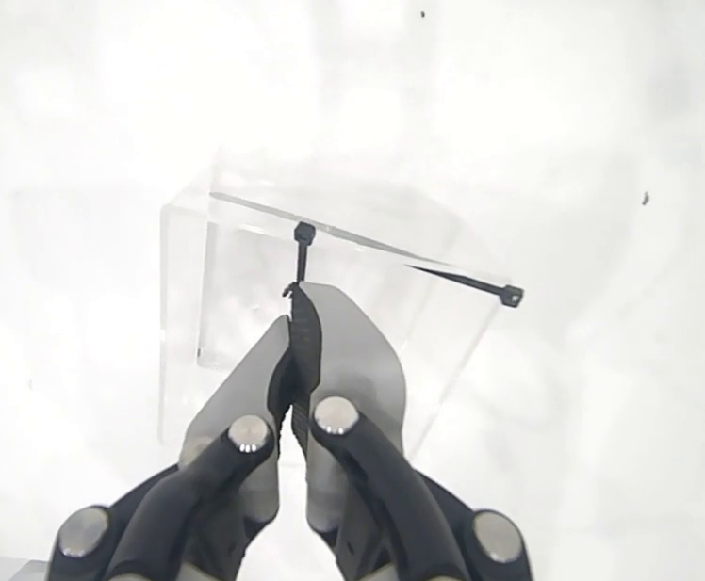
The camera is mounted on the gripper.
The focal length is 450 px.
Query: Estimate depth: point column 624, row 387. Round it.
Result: Approximately 0.19 m.
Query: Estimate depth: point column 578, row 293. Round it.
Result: Approximately 0.17 m.
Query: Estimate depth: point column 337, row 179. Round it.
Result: Approximately 0.14 m.
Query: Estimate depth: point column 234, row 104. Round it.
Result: Approximately 0.13 m.
